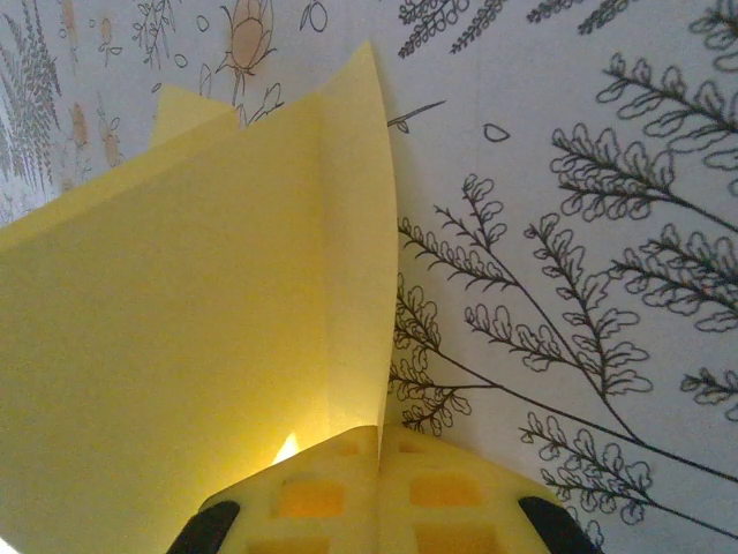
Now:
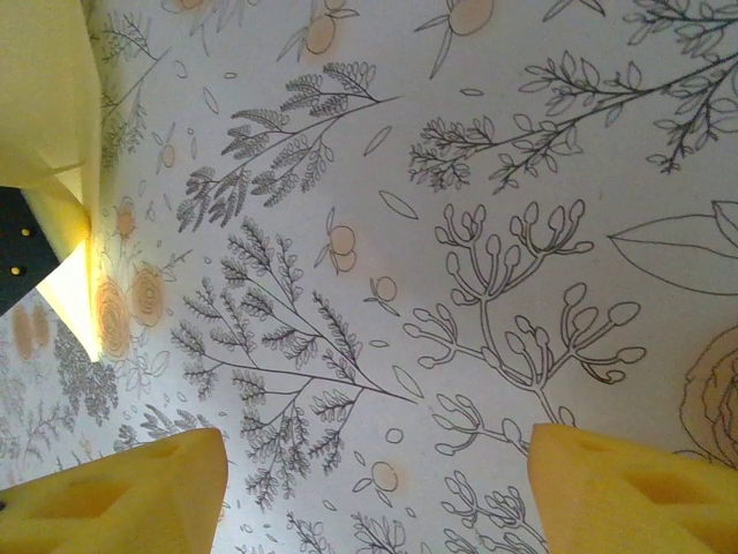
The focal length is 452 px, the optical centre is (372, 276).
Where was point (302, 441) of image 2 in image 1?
out of view
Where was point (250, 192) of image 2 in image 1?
out of view
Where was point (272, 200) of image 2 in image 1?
out of view
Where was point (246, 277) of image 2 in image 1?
[666, 195]
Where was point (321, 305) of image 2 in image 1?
out of view
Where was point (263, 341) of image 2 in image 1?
[692, 385]
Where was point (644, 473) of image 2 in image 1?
on the gripper
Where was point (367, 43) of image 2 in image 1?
out of view
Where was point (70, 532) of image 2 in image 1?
on the gripper
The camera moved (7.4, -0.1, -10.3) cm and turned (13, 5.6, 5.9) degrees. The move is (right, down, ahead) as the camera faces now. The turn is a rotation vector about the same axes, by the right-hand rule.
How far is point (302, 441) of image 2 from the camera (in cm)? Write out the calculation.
Same point in image 1: out of view, so can't triangulate
Depth by eye ≈ 15.0 cm
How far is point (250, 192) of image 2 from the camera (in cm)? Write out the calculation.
Same point in image 1: out of view, so can't triangulate
Depth by eye ≈ 15.5 cm
